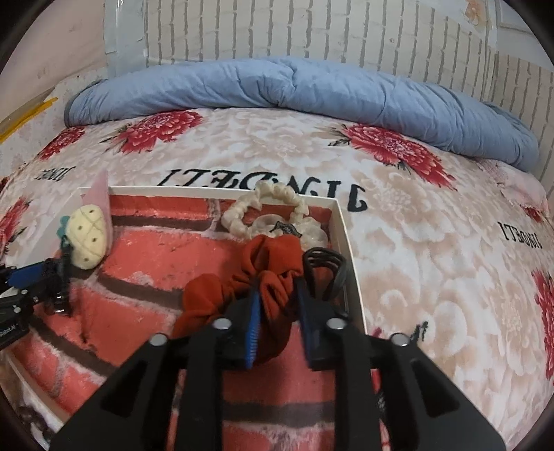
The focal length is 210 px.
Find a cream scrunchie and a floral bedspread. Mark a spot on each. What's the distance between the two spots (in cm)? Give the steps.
Cream scrunchie: at (314, 237), depth: about 19.1 cm
Floral bedspread: at (454, 263), depth: about 17.9 cm
Difference in the image plane: about 17.3 cm
Depth difference = 19.1 - 17.9 = 1.2 cm
Distance = sqrt(difference in the image plane^2 + depth difference^2) = sqrt(17.3^2 + 1.2^2) = 17.3 cm
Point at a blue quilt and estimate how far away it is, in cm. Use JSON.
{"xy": [158, 90], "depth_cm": 47.0}
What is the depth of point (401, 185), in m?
0.275
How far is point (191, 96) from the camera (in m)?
0.481
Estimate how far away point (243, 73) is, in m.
0.453
